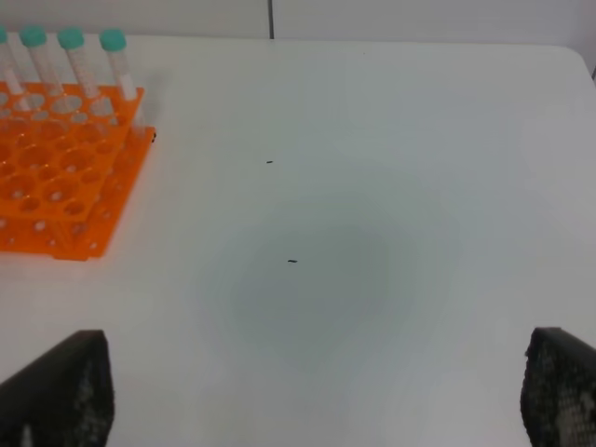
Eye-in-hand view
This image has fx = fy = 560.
Operator: In the tool frame, what is the left/right and up/down move toward the test tube located at <113, 39> (cm)? Answer in a sentence.
Robot: In the plane at right angles to the fingers, the tool must move to align with the test tube located at <113, 39> by 16 cm left and 4 cm up.
Operator: how far forward must the claw go to be level with the test tube located at <113, 39>
I need it in cm. Answer in a sentence.
Robot: The test tube located at <113, 39> lies ahead of the gripper tips, along the gripper axis, by 40 cm.
